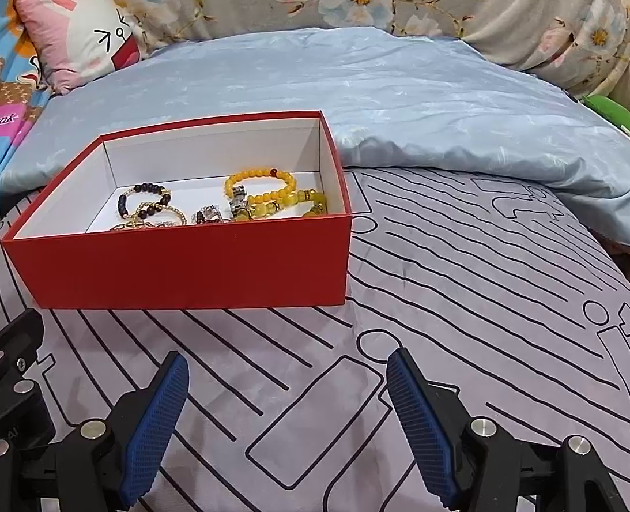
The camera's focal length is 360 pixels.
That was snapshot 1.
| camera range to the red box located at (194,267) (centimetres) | 19.2 |
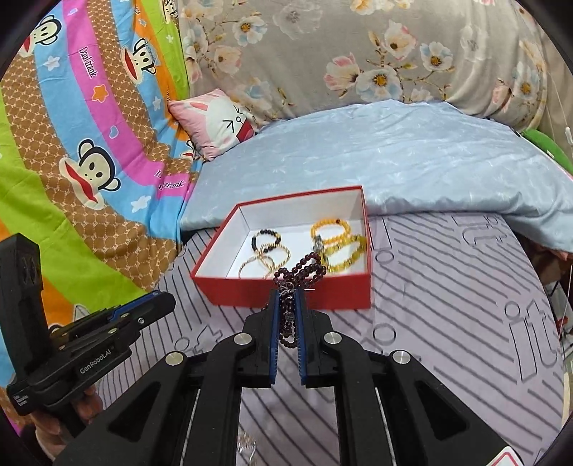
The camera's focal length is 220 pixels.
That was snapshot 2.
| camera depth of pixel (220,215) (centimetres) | 45.5 |
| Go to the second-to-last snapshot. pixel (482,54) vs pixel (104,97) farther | pixel (482,54) |
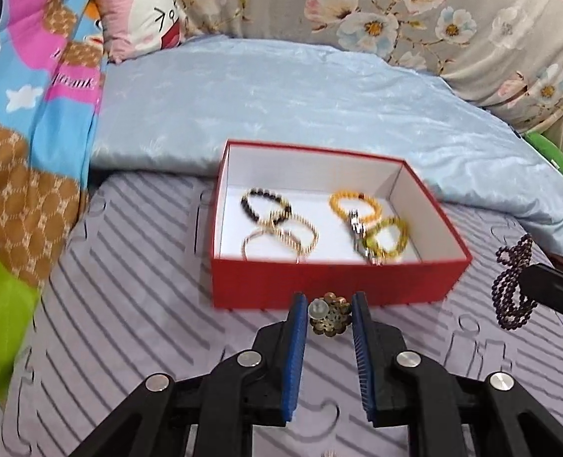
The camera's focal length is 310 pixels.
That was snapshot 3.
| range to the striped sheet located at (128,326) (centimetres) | 21.9 |
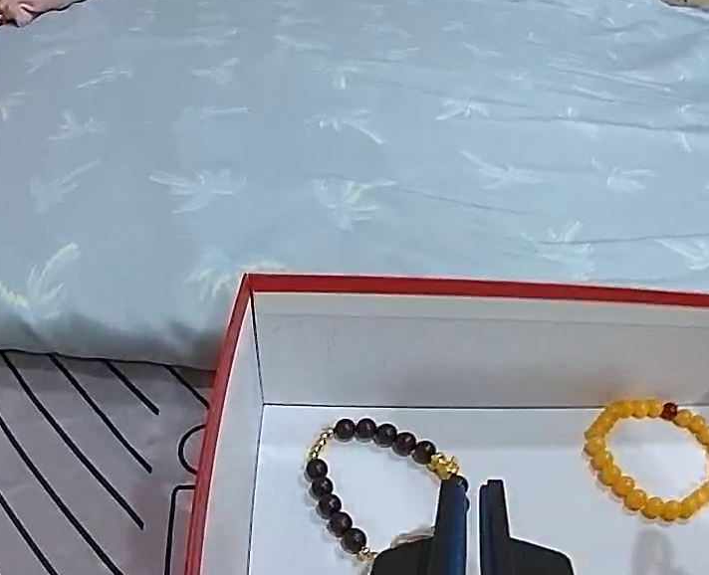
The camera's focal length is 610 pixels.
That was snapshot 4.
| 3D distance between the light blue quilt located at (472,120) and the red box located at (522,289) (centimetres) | 21.5 |
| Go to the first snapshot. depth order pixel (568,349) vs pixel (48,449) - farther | pixel (568,349) |
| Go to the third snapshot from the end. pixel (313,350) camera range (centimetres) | 6.9 |
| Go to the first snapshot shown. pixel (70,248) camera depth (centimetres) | 17.5 |
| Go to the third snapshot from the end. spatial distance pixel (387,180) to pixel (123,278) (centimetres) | 58.4 |
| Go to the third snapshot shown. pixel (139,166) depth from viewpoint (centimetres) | 35.7 |
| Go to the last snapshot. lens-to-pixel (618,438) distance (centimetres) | 23.3 |
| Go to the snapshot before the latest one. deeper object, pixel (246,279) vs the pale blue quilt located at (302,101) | pale blue quilt located at (302,101) |
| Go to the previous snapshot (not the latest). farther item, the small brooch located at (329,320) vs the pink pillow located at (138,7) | pink pillow |
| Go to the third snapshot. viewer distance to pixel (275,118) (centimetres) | 47.4 |
